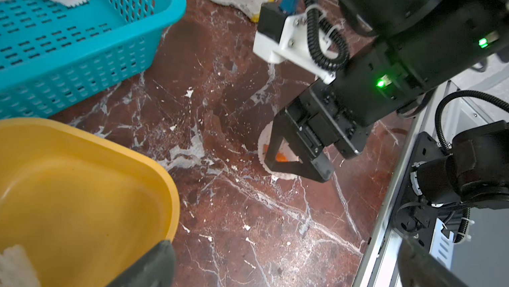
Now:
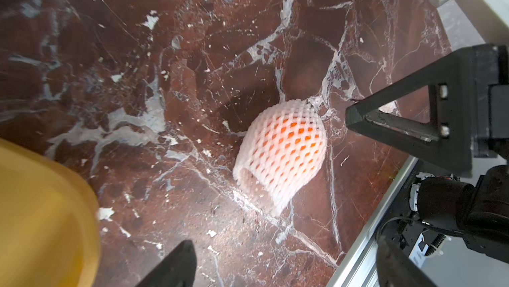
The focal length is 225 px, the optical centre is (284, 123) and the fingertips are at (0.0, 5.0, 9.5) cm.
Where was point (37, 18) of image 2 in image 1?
[130, 103]
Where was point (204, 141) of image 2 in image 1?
[231, 160]
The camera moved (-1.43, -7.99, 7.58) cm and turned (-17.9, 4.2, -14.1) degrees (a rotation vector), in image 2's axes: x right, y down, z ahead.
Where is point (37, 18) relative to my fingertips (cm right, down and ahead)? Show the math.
Same point in image 1: (130, 103)
Lens distortion: small
Corrected for the turn = (130, 103) rotated by (17.9, -4.2, 14.1) degrees = (105, -23)
Disparity in x = 105 − 37 = 68 px
Pixels from centre = 105 − 284 = -179 px
Depth = (focal length × move right − pixels from centre × move ahead) ÷ disparity = (225 × (-1.43) − (-179) × 7.58) ÷ 68 = (-321.75 − (-1356.82)) ÷ 68 = 1035.07 ÷ 68 = 15.2 cm
Right of the camera ≈ -16.8 cm
Down from the camera ≈ -6.7 cm
From the fingertips = (right, down, depth) − fingertips = (-16.8, -6.7, 15.2) − (0.0, 5.0, 9.5) = (-16.8, -11.7, 5.7) cm
Would the fingertips close on that exact spot? no
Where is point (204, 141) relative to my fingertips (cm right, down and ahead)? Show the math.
Same point in image 1: (231, 160)
Lens distortion: small
Corrected for the turn = (231, 160) rotated by (17.9, -4.2, 14.1) degrees = (214, 73)
Disparity in y = 73 − 141 = -68 px
Pixels from centre = 73 − 123 = -50 px
Depth = (focal length × move down − pixels from centre × move ahead) ÷ disparity = (225 × (-7.99) − (-50) × 7.58) ÷ (-68) = (-1797.75 − (-379)) ÷ (-68) = -1418.75 ÷ (-68) = 20.9 cm
Right of the camera = (x − centre x) × depth ÷ focal length = (204 − 284) × 20.9 ÷ 225 = -7.4 cm
Down from the camera = (y − centre y) × depth ÷ focal length = (141 − 123) × 20.9 ÷ 225 = 1.7 cm
From the fingertips = (right, down, depth) − fingertips = (-7.4, 1.7, 20.9) − (0.0, 5.0, 9.5) = (-7.4, -3.3, 11.4) cm
Would the fingertips close on that exact spot? no
